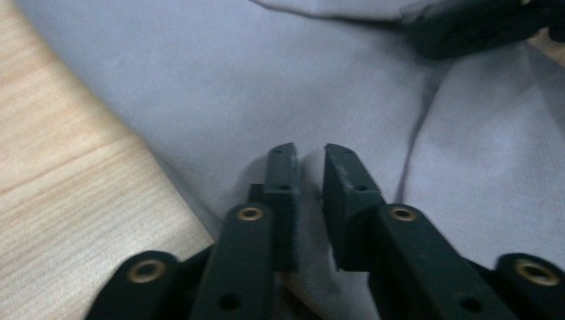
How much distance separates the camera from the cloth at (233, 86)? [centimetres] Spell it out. Twelve centimetres
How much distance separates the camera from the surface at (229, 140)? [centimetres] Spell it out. Ten centimetres
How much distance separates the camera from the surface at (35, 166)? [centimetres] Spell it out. Eleven centimetres
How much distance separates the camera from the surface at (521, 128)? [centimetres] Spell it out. Eleven centimetres
